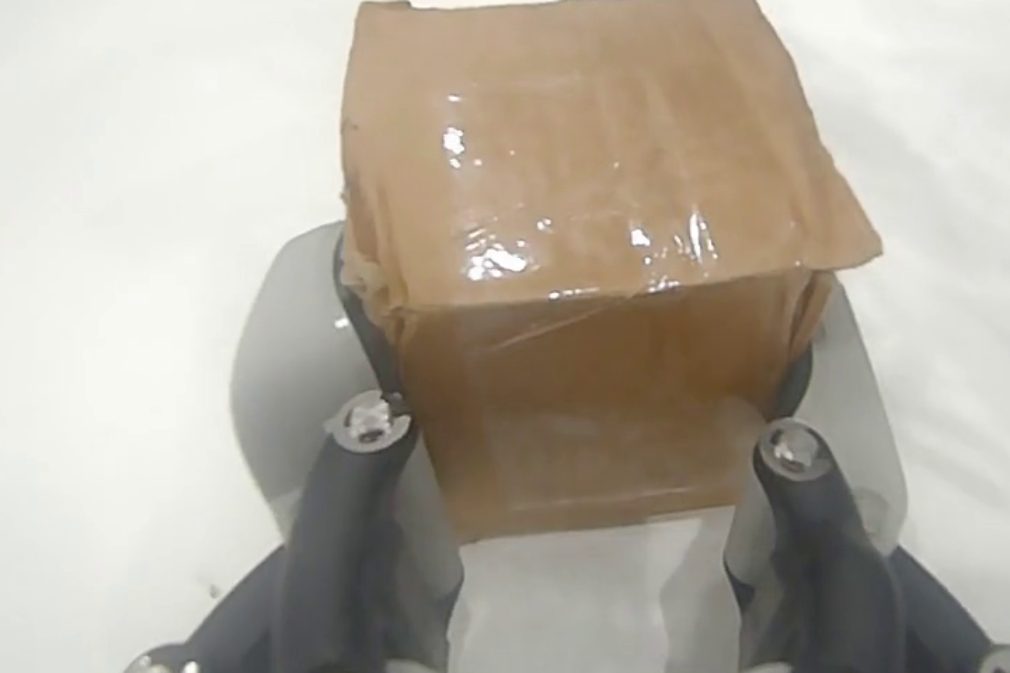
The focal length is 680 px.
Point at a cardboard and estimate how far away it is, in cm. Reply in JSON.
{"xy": [605, 223], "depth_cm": 9.6}
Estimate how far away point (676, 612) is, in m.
0.14
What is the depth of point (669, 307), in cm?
9.4
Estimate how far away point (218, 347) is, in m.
0.18
